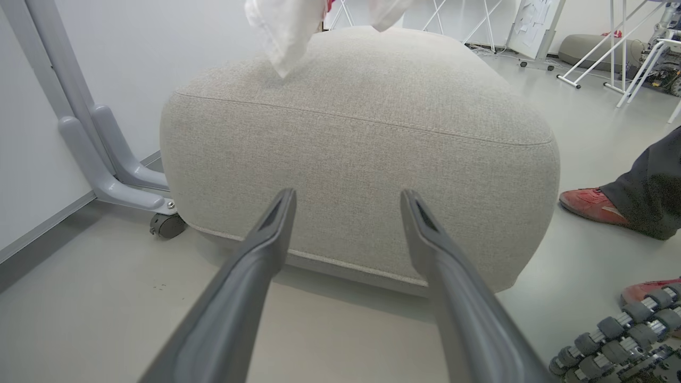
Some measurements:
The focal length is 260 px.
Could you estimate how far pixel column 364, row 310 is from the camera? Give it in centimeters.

~44.8 cm.

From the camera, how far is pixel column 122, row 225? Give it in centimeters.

~56.0 cm.

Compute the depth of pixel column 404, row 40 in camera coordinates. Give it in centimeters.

~54.8 cm.

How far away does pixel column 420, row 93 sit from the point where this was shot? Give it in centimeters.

~31.6 cm.

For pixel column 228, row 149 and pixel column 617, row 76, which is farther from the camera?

Pixel column 617, row 76.

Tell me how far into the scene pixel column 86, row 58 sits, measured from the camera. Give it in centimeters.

~48.3 cm.

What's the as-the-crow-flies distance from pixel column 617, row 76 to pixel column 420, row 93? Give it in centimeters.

~307.1 cm.

